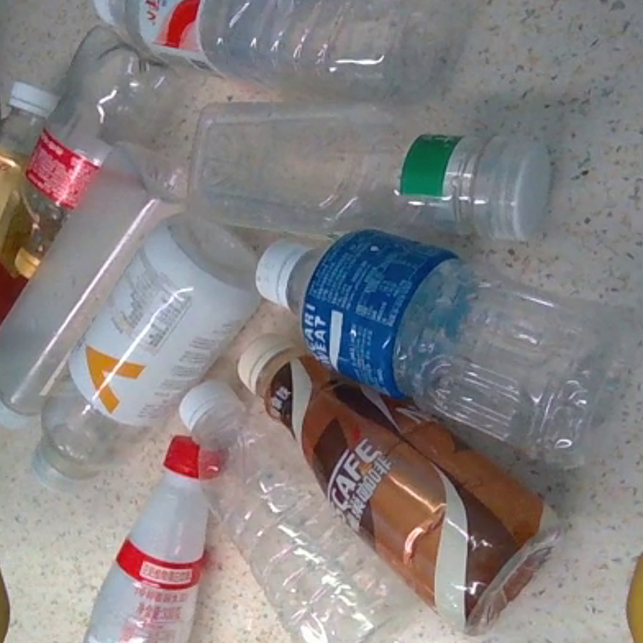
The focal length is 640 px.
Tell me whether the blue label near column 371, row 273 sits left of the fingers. No.
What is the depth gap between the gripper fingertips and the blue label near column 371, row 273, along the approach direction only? ~0.170 m.
